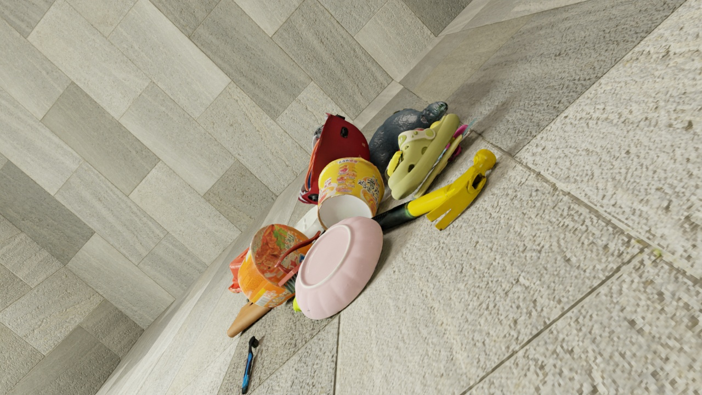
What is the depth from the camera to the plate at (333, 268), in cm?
82.4
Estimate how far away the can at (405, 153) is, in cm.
102.8
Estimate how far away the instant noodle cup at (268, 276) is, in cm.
102.1
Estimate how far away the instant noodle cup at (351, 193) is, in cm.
99.2
